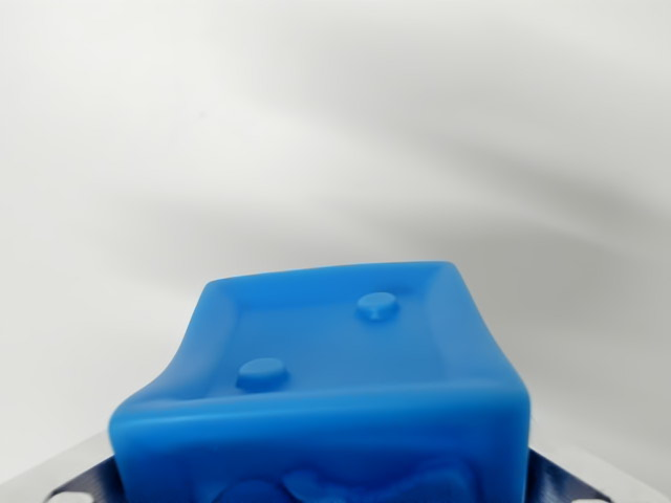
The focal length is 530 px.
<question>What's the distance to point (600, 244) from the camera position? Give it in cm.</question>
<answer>about 22.9 centimeters</answer>
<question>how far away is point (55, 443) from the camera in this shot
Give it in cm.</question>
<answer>about 25.8 centimeters</answer>
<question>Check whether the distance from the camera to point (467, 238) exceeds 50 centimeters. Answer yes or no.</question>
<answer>no</answer>
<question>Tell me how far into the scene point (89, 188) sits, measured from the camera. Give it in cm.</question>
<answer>about 22.3 centimeters</answer>
